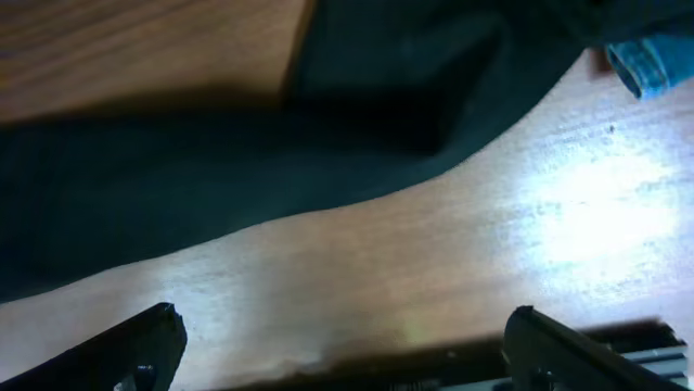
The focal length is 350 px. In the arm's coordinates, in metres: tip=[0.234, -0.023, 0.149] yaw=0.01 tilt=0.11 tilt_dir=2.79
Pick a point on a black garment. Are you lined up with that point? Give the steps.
Black garment: at (423, 74)
Going straight down, the gripper lands at: (365, 178)
Error right in the picture ≈ 0.029 m
Error up in the picture ≈ 0.057 m
Picture right, in the arm's axes = (cos(yaw), sin(yaw)) = (cos(0.01), sin(0.01)) = (1.000, 0.010)
Picture up, in the arm's axes = (-sin(yaw), cos(yaw)) = (-0.010, 1.000)
Move = error right · picture right + error up · picture up = 0.029 · (1.000, 0.010) + 0.057 · (-0.010, 1.000) = (0.028, 0.057) m
New position = tip + move = (0.234, -0.023) + (0.028, 0.057) = (0.262, 0.034) m
Length of the move = √(0.028² + 0.057²) = 0.064 m
Lined up (within 0.02 m)? 0.064 ≥ 0.02, so no
